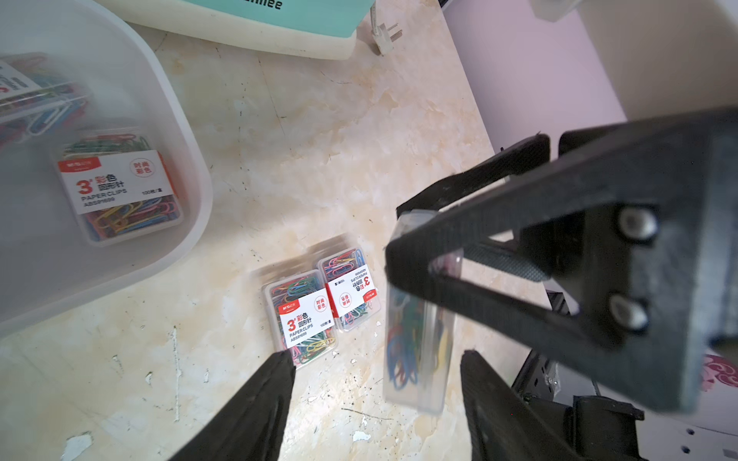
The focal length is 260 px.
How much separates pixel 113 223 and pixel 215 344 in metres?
0.10

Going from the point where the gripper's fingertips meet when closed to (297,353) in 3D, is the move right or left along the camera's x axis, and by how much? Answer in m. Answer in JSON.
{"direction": "left", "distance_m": 0.061}

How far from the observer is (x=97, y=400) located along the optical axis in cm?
15.8

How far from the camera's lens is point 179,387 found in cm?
18.1

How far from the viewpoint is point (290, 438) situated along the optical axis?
0.710ft

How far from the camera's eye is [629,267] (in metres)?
0.06

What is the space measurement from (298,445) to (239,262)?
6.07 inches

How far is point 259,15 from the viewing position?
24.0 cm

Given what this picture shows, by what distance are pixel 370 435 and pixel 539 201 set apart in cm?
28.7

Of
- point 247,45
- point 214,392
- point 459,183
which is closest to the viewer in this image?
point 459,183

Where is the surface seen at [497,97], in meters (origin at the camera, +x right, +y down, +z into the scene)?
(0.301, -0.279, 0.612)

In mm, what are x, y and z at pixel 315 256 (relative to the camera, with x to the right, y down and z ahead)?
(-58, 33, 267)

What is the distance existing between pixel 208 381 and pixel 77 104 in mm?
192

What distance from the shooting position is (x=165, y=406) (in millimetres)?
175

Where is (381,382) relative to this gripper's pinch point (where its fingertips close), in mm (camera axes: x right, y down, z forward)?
(11, 113, 185)

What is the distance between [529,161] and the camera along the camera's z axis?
0.12 meters

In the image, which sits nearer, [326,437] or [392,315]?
[392,315]

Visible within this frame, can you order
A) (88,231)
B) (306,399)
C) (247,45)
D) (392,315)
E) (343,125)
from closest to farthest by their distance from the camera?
1. (392,315)
2. (88,231)
3. (306,399)
4. (247,45)
5. (343,125)

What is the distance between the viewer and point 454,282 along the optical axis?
8.2 cm

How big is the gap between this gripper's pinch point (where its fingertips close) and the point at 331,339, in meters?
0.15

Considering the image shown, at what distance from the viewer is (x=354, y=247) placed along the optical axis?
29.8 cm

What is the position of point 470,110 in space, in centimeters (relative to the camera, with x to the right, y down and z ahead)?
(21.7, -23.0, 56.5)

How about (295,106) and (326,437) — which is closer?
(326,437)

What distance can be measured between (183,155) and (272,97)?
13.8 cm

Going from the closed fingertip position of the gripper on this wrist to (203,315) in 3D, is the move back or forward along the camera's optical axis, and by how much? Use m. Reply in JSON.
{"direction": "forward", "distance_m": 0.104}

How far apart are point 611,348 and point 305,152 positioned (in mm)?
278

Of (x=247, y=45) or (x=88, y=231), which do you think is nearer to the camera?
(x=88, y=231)
